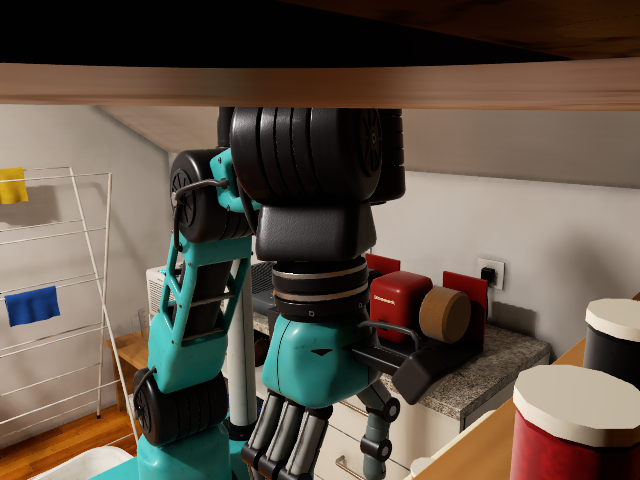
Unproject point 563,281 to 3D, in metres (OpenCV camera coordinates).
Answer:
(0.653, 0.111, 1.383)

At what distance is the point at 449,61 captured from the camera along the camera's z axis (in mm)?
117

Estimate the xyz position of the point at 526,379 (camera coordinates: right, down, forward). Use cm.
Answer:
(4.9, 3.3, 12.1)

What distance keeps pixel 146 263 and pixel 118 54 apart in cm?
286.9

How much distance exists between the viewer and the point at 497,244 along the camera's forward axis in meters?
1.501

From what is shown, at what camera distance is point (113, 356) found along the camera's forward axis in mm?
2634

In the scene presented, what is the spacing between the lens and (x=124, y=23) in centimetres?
6.5

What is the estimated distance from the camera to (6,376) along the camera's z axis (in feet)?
7.802

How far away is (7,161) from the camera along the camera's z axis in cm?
224.4

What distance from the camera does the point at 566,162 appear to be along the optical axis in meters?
1.237

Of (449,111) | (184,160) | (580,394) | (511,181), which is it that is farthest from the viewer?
(511,181)

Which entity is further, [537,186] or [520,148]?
[537,186]

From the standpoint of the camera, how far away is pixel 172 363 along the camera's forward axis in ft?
2.220

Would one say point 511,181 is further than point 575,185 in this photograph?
Yes

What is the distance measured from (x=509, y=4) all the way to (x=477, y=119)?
1.206 metres

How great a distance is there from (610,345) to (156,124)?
241.1cm

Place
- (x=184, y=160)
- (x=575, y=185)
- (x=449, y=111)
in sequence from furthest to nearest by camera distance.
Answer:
(x=575, y=185) → (x=449, y=111) → (x=184, y=160)

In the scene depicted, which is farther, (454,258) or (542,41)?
(454,258)

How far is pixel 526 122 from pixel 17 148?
2113 millimetres

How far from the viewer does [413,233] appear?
1.708 metres

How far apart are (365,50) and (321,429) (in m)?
0.246

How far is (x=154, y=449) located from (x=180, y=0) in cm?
81.4

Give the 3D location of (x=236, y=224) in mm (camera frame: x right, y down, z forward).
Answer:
(-86, -16, 534)
